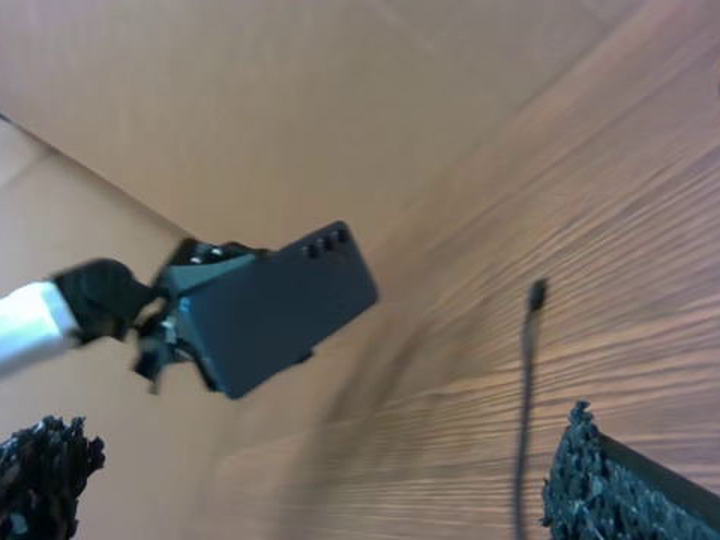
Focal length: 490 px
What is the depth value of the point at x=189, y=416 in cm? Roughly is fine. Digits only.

99

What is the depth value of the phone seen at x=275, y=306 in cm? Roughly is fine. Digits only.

34

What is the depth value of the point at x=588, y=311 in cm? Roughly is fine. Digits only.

33

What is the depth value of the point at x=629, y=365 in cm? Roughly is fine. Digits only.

28

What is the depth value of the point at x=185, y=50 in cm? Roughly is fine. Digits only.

70

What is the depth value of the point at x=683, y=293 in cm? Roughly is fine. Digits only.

28

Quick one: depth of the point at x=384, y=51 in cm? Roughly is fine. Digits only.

61

